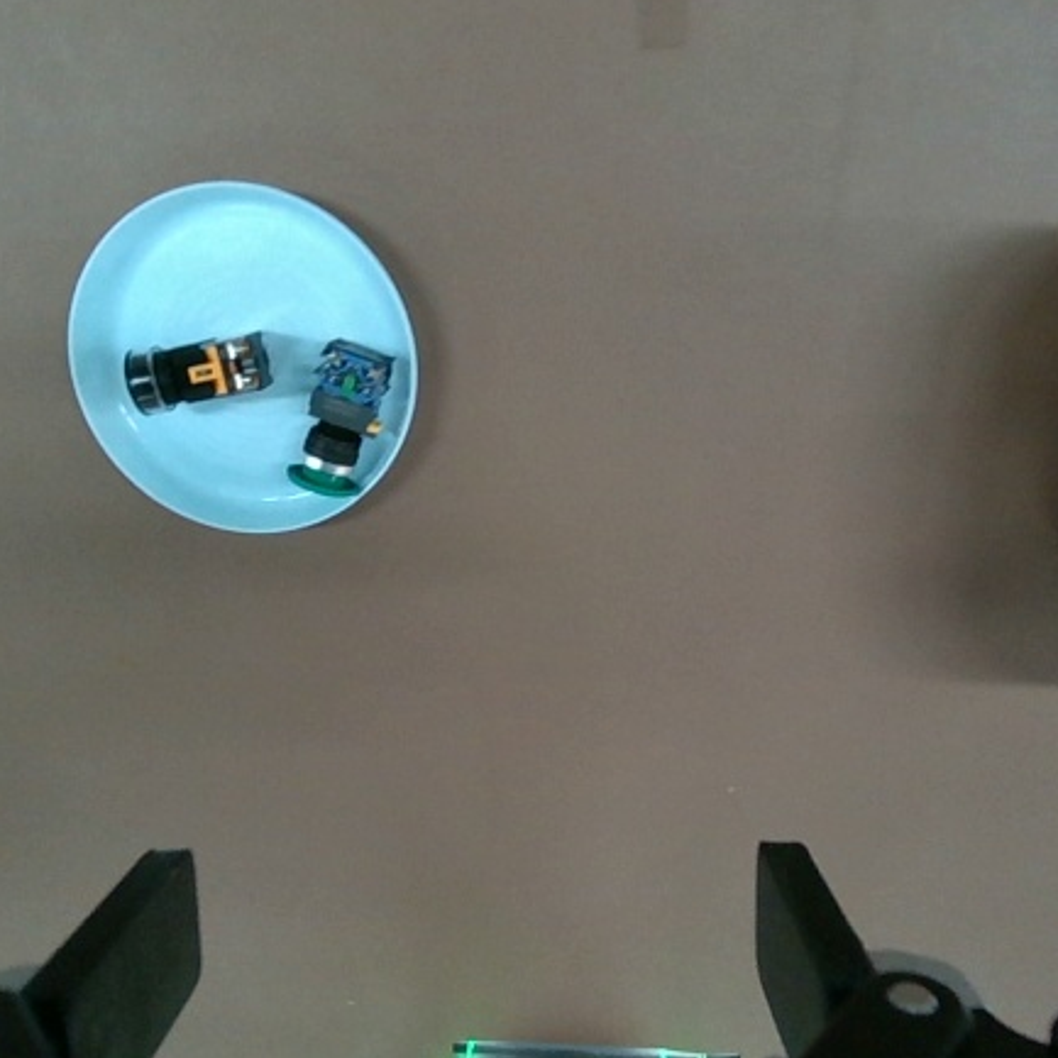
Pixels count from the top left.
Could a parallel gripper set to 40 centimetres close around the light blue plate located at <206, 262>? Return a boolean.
true
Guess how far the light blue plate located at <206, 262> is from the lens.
Depth: 49.7 centimetres.
